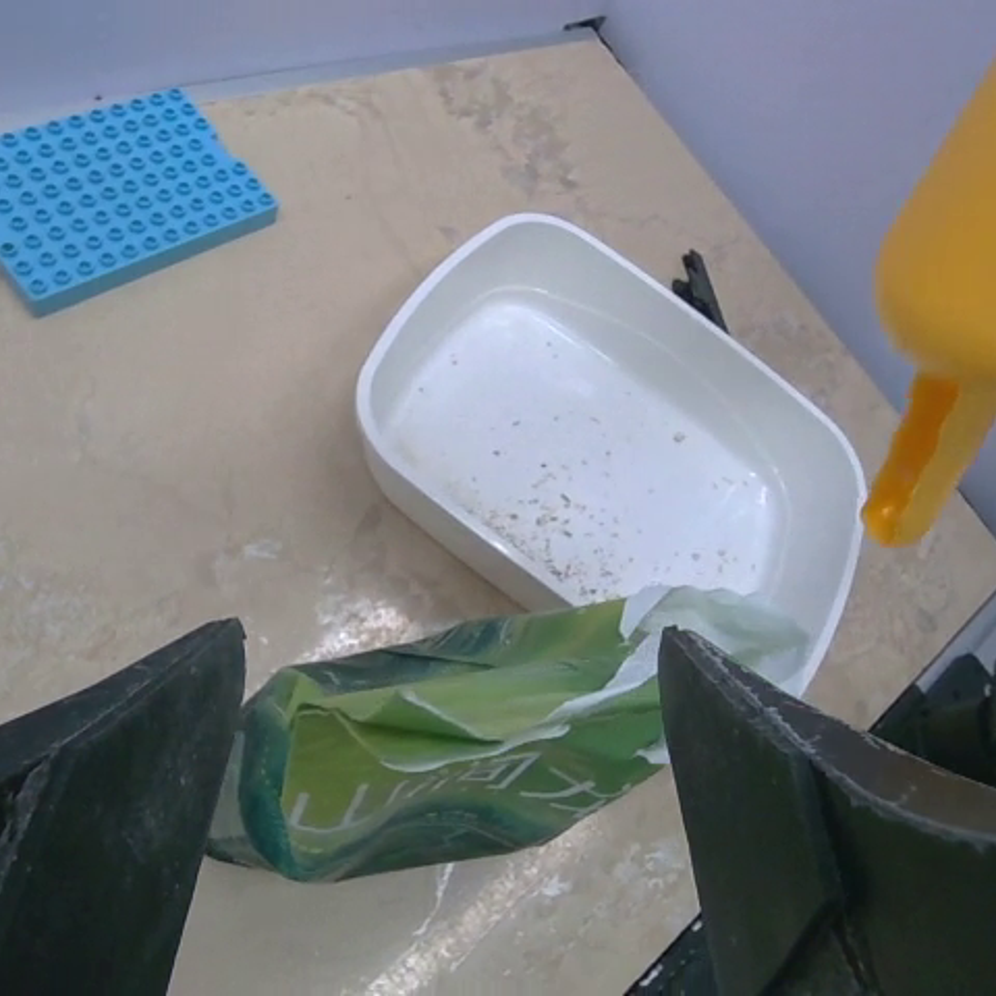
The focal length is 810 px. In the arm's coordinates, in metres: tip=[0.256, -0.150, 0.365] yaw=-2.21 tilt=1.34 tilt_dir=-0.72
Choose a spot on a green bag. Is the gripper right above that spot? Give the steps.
Green bag: at (469, 741)
Going straight down, the gripper lands at: (396, 693)
Gap right in the image ≈ 0.017 m
Gap up in the image ≈ -0.010 m
Image right, in the arm's axes = (cos(yaw), sin(yaw)) = (cos(-2.21), sin(-2.21)) = (-0.597, -0.803)
Image up, in the arm's axes = (-sin(yaw), cos(yaw)) = (0.803, -0.597)
Move = gap right · image right + gap up · image up = 0.017 · (-0.597, -0.803) + (-0.010) · (0.803, -0.597) = (-0.018, -0.008) m
Goal = tip + move = (0.256, -0.150) + (-0.018, -0.008) = (0.238, -0.158) m
Distance to move = √((-0.018)² + (-0.008)²) = 0.01970 m
Lined up (within 0.02 m)? 0.01970 < 0.02, so yes
